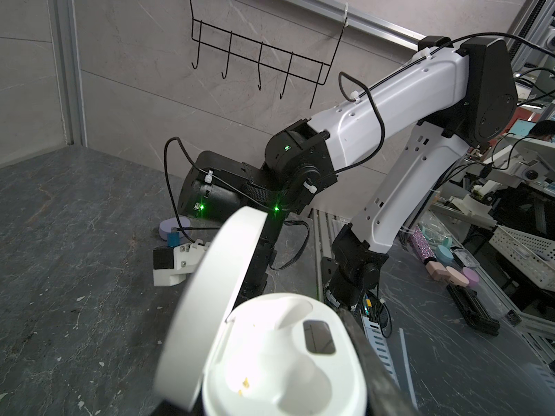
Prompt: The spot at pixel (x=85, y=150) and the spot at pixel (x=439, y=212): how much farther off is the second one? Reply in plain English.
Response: Looks like 16.7 inches.

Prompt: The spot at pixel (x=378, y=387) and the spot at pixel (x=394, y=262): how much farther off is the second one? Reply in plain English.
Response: Looks like 22.6 inches.

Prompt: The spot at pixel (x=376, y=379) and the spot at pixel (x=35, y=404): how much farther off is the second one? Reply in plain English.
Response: Looks like 7.6 inches.

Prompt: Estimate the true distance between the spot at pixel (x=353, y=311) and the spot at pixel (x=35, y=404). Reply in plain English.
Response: It comes to 17.3 inches.

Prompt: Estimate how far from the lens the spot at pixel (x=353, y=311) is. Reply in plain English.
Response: 17.9 inches, roughly.

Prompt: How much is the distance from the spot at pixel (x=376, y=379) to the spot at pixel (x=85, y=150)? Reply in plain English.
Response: Around 32.7 inches.

